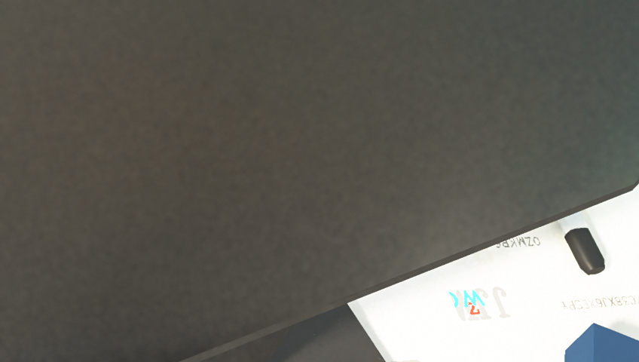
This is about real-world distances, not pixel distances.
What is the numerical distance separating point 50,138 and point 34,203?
0.032 m

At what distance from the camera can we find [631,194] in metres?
0.922

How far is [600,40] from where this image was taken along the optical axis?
53.2 centimetres

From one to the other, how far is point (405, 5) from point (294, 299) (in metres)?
0.213

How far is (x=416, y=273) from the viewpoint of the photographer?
2.173 ft

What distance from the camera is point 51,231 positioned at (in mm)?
399

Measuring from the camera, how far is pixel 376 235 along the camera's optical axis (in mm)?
576

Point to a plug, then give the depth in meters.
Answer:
(582, 243), 0.852 meters

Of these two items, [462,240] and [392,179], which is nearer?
[392,179]

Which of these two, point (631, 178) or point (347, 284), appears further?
point (631, 178)

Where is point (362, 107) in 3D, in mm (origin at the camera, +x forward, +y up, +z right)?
(453, 26, 15)

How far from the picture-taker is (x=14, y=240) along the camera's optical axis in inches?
15.36

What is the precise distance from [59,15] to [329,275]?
0.970 feet

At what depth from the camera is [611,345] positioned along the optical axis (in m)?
0.773

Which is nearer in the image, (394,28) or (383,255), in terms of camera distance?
(394,28)

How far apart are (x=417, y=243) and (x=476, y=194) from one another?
1.50 inches

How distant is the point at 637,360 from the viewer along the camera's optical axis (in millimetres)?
774

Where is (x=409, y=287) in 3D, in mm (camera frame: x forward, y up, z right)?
(787, -66, 56)
